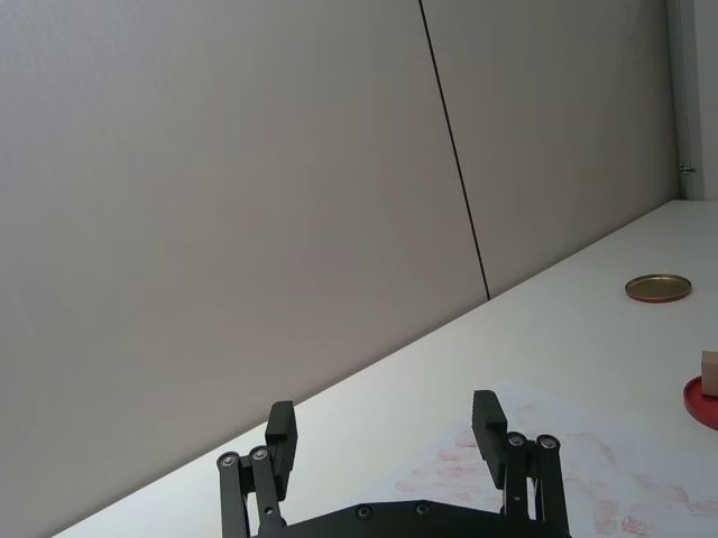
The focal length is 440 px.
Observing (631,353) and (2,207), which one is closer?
(2,207)

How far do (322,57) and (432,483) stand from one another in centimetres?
41.2

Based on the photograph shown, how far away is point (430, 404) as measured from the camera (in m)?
0.42

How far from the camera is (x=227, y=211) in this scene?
0.43 metres

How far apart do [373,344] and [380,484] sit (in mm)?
202

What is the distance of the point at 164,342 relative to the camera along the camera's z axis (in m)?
0.42

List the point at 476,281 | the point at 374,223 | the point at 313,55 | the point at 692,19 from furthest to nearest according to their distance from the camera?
the point at 692,19 → the point at 476,281 → the point at 374,223 → the point at 313,55

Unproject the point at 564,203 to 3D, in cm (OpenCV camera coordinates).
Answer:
(30.3, -8.7, 65.3)

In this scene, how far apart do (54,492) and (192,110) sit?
365 millimetres

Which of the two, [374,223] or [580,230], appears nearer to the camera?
[374,223]

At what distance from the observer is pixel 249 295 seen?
0.45 m

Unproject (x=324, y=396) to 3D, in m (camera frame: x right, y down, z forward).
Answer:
(-0.040, 0.147, 0.484)

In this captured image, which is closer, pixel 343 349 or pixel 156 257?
pixel 156 257

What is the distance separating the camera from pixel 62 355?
0.38m

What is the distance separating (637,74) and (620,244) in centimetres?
28.0

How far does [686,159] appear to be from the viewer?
2.453 ft

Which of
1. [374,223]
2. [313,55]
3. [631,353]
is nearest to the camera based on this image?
[631,353]

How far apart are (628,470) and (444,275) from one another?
307mm

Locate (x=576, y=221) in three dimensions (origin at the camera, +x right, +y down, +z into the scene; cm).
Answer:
(32.8, -6.2, 67.0)

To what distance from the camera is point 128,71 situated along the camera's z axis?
0.38 metres

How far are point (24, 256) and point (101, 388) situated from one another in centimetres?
13.2

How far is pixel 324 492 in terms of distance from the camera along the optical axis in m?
0.35

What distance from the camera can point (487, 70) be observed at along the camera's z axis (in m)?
0.56
